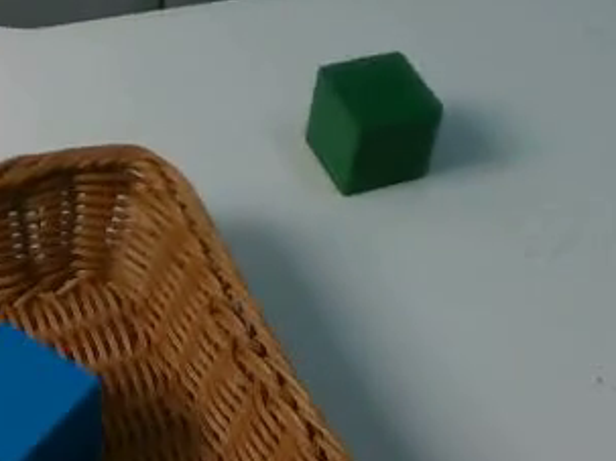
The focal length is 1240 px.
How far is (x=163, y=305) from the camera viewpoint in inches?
21.49

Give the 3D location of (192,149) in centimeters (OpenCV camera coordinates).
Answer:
(-6.2, -4.3, 65.9)

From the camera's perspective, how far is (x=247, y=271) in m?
0.60

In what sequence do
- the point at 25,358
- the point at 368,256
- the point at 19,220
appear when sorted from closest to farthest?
the point at 25,358 → the point at 19,220 → the point at 368,256

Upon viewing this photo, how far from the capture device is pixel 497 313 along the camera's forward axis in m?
0.60

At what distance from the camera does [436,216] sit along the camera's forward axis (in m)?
0.65

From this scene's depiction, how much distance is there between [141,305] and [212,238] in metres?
0.06

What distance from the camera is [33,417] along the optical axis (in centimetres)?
45.1

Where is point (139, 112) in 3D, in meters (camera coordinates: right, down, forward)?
(-0.092, -0.064, 0.673)

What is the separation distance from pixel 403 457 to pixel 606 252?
17.6 cm

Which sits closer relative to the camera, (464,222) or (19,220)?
(19,220)

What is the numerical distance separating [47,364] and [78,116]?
228 mm

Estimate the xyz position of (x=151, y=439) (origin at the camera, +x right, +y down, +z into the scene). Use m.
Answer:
(-0.065, 0.087, 0.517)

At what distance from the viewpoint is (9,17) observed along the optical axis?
31.03 inches

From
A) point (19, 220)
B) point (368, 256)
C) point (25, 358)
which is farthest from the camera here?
point (368, 256)

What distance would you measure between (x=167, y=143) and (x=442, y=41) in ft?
0.64

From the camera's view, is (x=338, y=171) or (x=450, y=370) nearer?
(x=450, y=370)

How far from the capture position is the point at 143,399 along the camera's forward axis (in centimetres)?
53.1

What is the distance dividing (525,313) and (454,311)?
0.115ft

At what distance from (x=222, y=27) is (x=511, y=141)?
0.601 ft

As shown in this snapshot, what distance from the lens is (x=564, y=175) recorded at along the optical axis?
26.82 inches

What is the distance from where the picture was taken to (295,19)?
0.75 metres

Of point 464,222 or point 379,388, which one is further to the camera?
point 464,222
